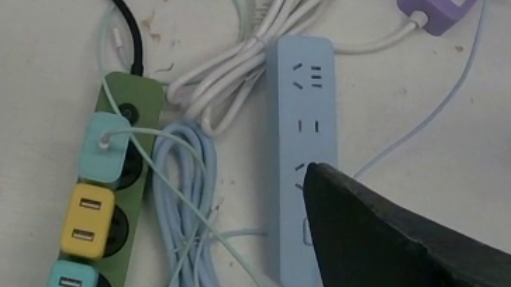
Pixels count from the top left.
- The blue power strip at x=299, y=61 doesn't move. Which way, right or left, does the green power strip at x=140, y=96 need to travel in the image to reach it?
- right
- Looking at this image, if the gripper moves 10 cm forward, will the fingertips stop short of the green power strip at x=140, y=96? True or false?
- true
